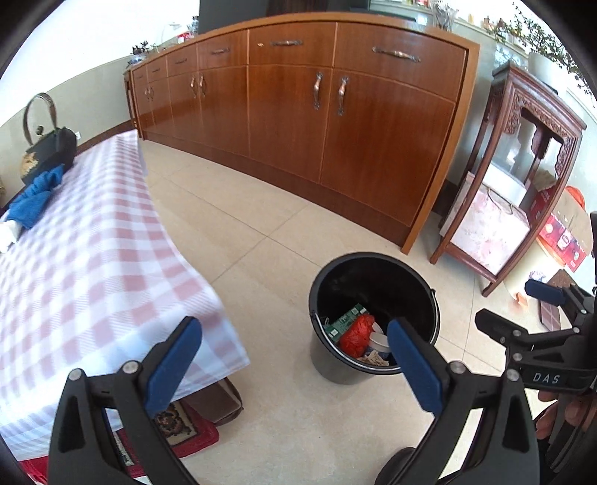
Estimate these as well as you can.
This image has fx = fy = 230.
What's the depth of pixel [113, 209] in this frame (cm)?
16.4 cm
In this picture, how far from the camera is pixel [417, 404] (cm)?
42.6 cm
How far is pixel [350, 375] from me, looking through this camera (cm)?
42.2 cm
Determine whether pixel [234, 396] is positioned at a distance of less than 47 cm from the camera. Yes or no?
yes
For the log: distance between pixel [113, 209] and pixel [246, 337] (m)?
0.466 m
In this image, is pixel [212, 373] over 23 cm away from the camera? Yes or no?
no
